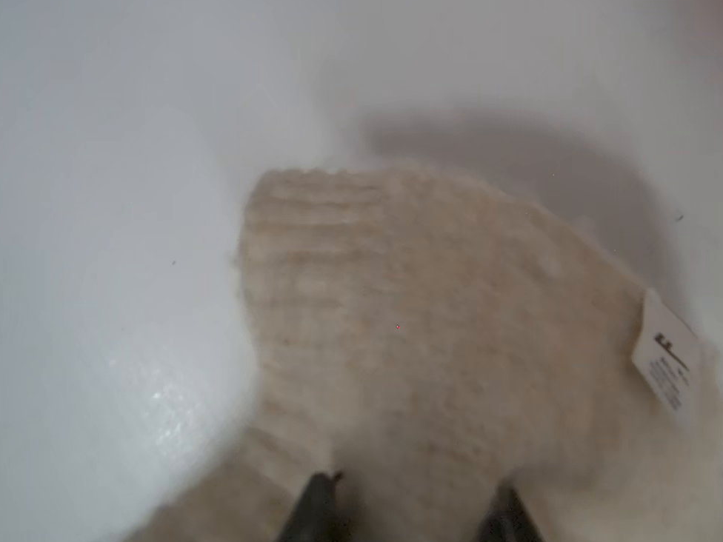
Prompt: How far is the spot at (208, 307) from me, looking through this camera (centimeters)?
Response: 18.4 centimeters.

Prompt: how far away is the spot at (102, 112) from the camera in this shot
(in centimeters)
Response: 18.3 centimeters.

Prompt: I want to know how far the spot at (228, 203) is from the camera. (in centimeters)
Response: 18.1 centimeters.

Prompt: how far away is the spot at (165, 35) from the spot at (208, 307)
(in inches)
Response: 3.7 inches.

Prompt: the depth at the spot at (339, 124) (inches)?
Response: 7.0 inches.

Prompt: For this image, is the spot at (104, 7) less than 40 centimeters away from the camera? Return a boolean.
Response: True

